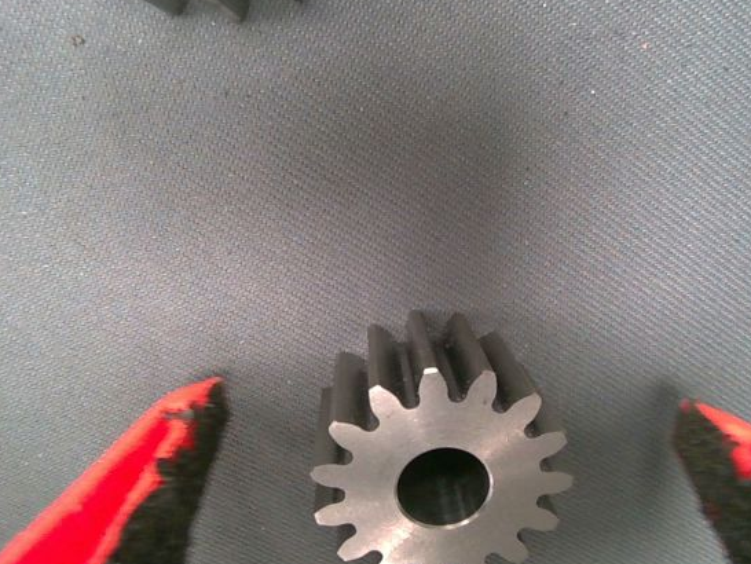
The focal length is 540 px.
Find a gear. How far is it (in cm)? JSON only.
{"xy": [439, 486], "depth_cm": 9.0}
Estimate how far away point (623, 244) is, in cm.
10.2
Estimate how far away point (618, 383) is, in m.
0.111
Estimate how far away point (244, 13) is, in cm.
8.3
